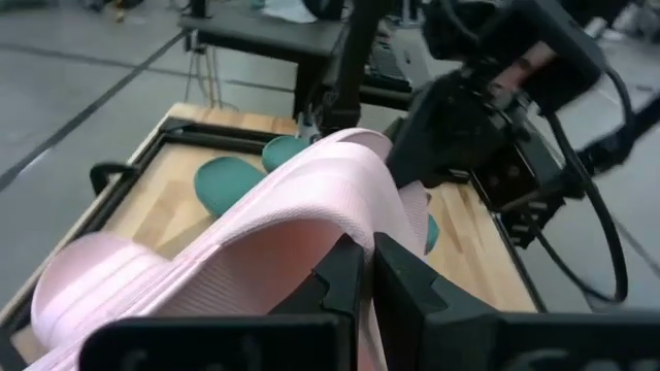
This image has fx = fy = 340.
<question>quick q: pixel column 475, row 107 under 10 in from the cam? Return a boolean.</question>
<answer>true</answer>
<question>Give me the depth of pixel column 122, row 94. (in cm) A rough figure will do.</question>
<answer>242 cm</answer>
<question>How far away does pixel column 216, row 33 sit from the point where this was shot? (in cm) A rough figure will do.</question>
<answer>92 cm</answer>
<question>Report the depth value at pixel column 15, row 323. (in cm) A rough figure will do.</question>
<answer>40 cm</answer>
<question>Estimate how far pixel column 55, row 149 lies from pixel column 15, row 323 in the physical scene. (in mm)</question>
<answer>1951 mm</answer>
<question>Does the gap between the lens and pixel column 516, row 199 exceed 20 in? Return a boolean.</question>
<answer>false</answer>
